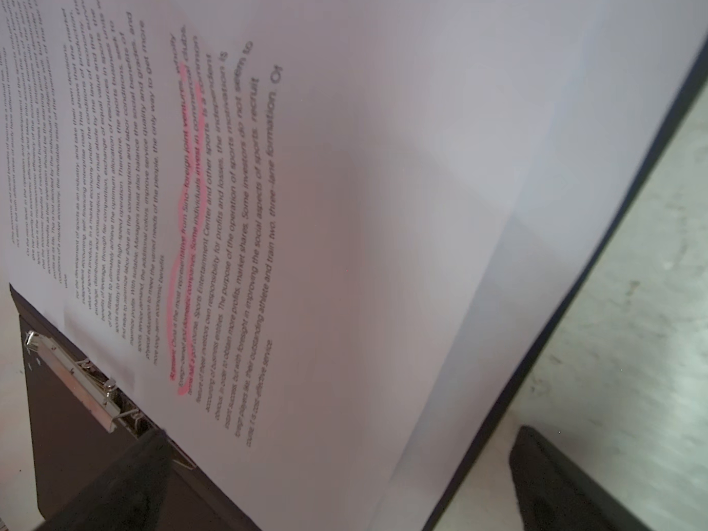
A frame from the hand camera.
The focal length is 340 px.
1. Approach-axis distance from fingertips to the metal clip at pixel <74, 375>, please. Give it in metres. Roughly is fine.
0.08 metres more.
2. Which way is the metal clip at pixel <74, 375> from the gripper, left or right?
The answer is left.
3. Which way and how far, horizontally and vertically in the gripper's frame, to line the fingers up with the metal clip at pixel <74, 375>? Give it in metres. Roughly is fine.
The gripper should go 0.14 metres to the left and 0.05 metres down.
